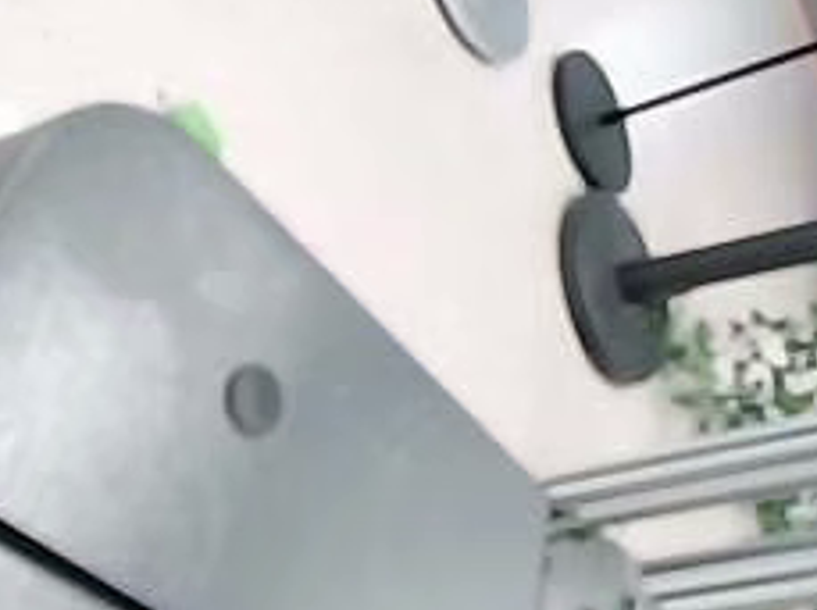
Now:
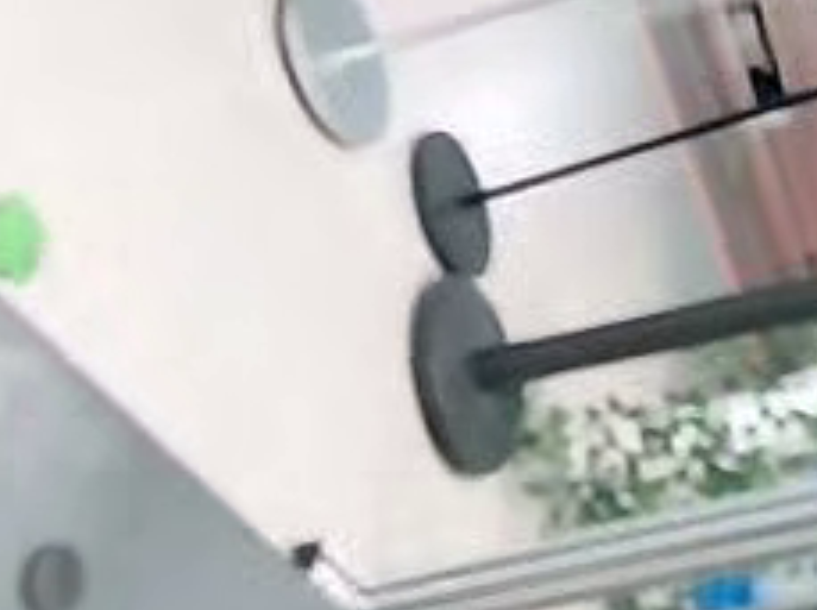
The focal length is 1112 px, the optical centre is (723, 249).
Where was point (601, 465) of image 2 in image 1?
[747, 379]
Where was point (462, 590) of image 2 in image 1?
[619, 486]
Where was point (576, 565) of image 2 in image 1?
[730, 463]
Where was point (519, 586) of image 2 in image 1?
[673, 484]
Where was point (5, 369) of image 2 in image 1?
[203, 201]
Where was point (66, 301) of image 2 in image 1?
hidden
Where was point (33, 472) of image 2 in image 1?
[232, 298]
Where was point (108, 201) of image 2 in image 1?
[275, 113]
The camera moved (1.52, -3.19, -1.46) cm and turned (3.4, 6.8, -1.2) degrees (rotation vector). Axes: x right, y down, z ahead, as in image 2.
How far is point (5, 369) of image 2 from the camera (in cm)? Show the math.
In image 1: (203, 201)
Lens distortion: small
Without the rotation = (203, 201) rotated by (-3.4, -6.8, 1.2) degrees = (33, 253)
Disparity in y = 253 - 369 = -116 px
Pixels from centre = 253 - 249 = 4 px
Depth = (focal length * move down - pixels from centre * move ahead) / disparity = (1112 * (-3.19) - 4 * (-1.46)) / (-116) = (-3547.28 - (-5.84)) / (-116) = -3541.44 / (-116) = 30.5 cm
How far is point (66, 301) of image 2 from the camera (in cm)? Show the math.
In image 1: hidden, so can't triangulate
Depth by eye: about 87.4 cm
